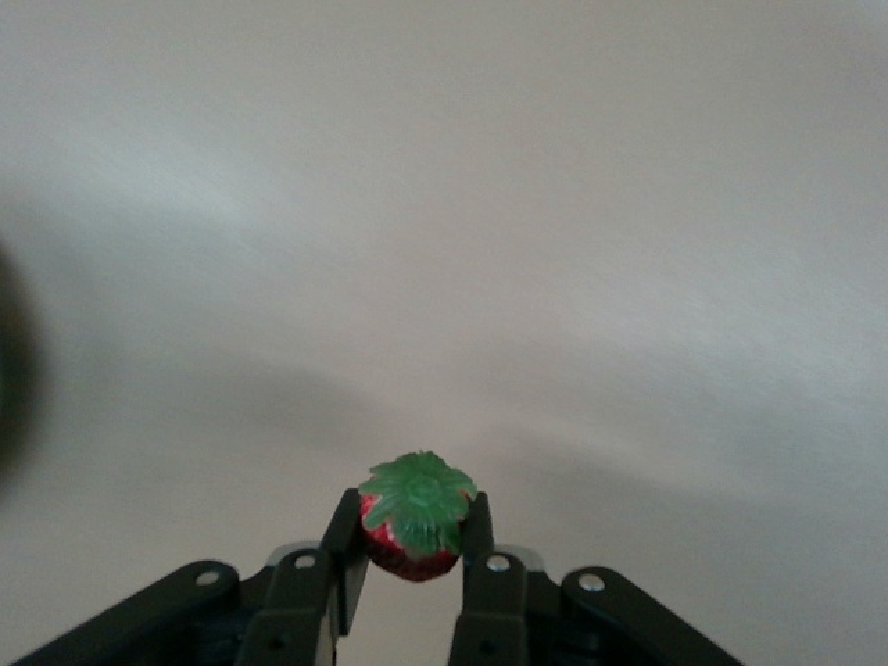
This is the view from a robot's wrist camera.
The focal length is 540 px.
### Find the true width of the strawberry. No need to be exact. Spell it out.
Twenty-eight millimetres

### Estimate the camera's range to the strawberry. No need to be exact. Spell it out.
One hundred thirty-seven millimetres

